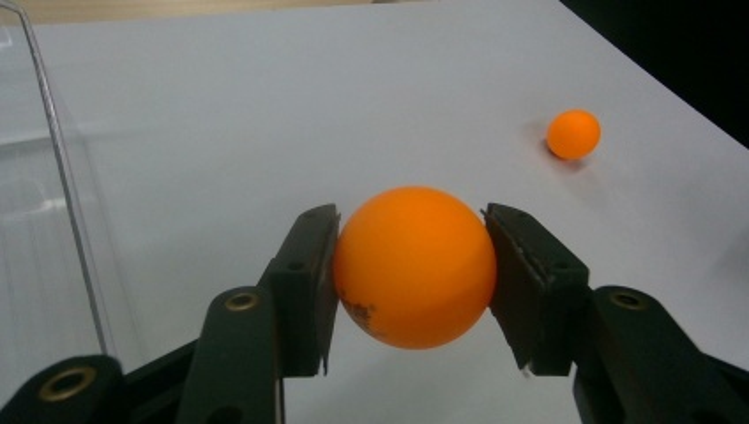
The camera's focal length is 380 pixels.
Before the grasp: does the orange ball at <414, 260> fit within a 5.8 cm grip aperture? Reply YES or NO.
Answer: YES.
